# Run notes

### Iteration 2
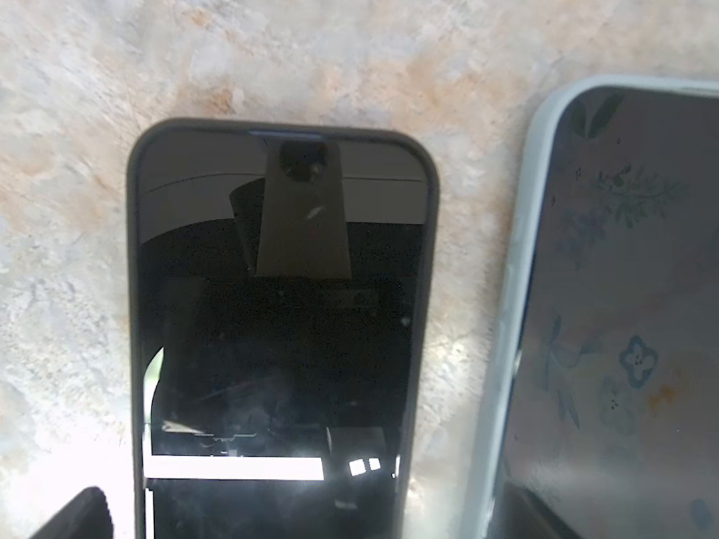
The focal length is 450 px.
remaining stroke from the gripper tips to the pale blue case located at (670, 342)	0.03 m
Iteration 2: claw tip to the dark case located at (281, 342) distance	0.04 m

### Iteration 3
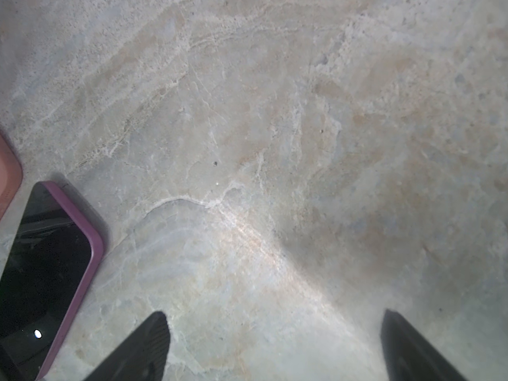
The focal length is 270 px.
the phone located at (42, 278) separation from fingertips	0.20 m
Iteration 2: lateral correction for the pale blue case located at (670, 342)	right
